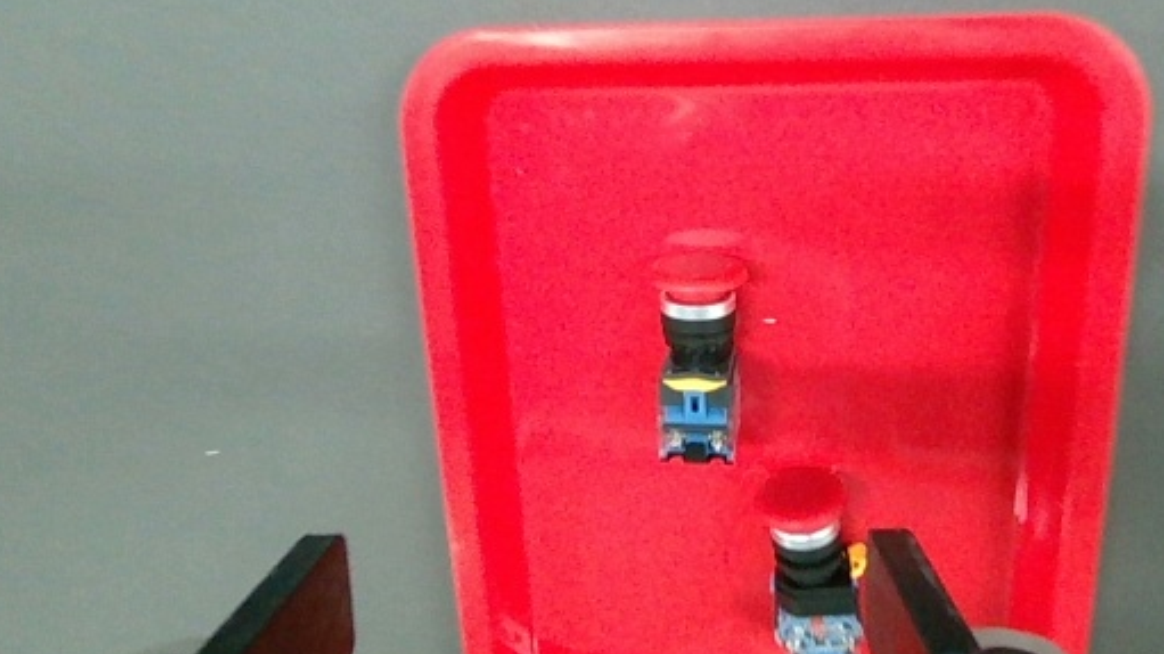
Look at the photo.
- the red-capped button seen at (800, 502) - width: 3.5 cm
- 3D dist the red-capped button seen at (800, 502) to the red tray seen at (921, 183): 13.8 cm
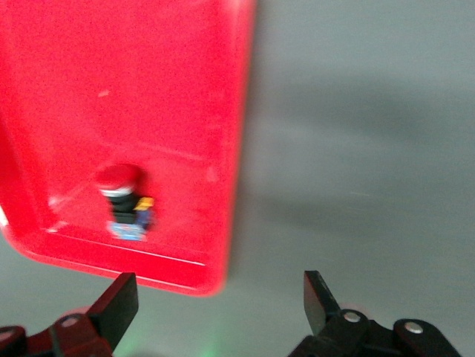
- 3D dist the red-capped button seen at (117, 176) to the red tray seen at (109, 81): 8.6 cm
